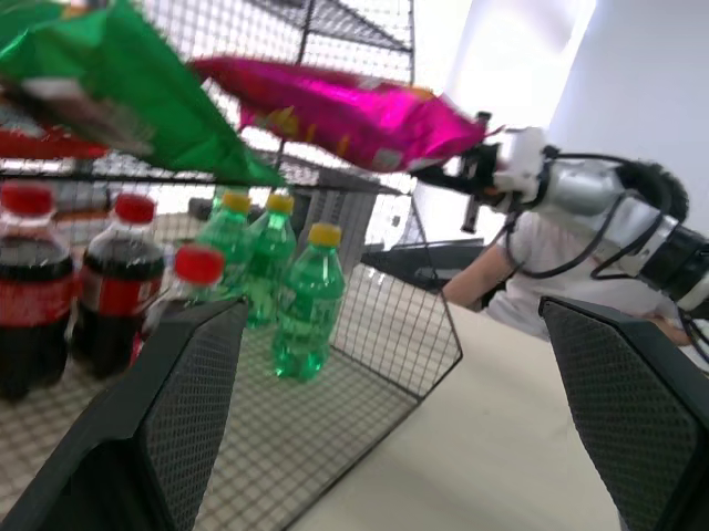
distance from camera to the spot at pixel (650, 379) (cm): 6.6
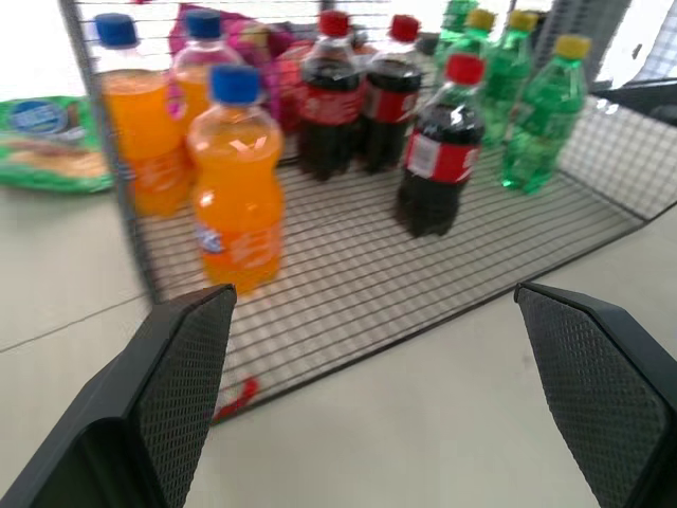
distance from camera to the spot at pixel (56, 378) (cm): 25.7
